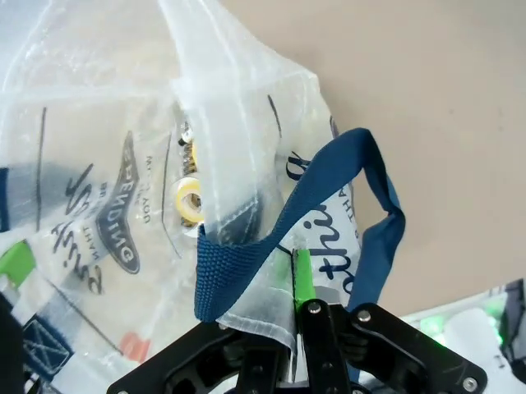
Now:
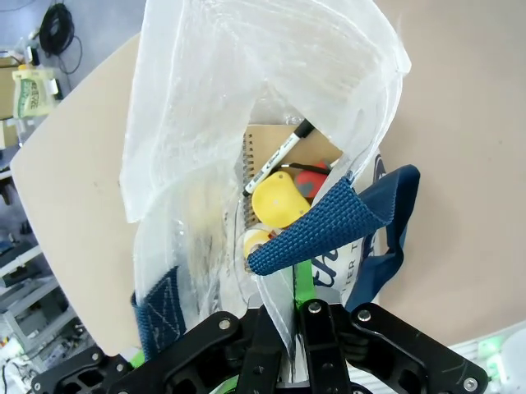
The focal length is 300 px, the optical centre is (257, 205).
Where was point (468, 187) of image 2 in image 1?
[418, 151]
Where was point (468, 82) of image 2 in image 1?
[426, 51]
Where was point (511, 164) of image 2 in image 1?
[464, 134]
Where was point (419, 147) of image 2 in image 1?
[371, 106]
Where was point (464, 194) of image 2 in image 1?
[413, 157]
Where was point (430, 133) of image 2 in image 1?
[383, 94]
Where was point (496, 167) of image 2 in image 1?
[447, 134]
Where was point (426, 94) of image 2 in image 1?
[383, 57]
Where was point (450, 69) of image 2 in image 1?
[410, 37]
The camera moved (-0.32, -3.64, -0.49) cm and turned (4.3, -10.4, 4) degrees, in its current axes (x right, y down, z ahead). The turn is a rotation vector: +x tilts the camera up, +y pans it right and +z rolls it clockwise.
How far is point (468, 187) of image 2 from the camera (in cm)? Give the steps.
Same point in image 1: (418, 151)
Lens distortion: too large to triangulate
Depth: about 28.9 cm
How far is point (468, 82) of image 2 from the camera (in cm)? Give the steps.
Same point in image 1: (426, 51)
Lens distortion: too large to triangulate
Depth: about 26.1 cm
